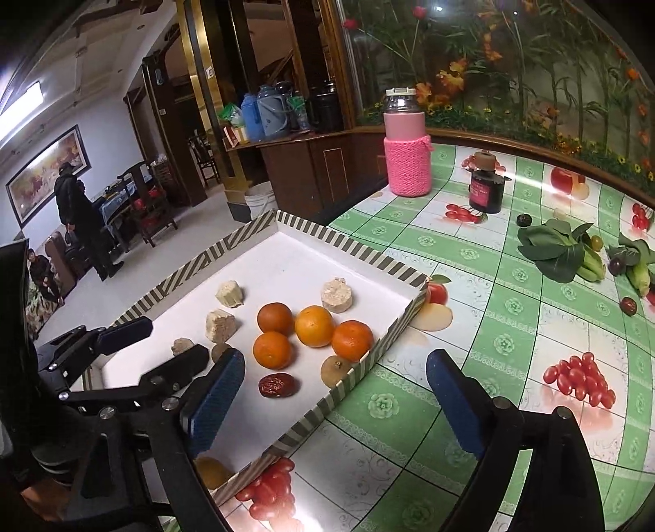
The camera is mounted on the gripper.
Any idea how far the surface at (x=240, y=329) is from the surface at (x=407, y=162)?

Somewhere around 34 centimeters.

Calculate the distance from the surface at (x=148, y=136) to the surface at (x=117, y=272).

246 centimeters

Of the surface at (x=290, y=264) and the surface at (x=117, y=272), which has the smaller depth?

It looks like the surface at (x=290, y=264) is nearer.

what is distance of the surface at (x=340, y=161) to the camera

The depth is 132 centimeters.

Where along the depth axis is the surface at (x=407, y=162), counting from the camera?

Close to 36 centimeters.

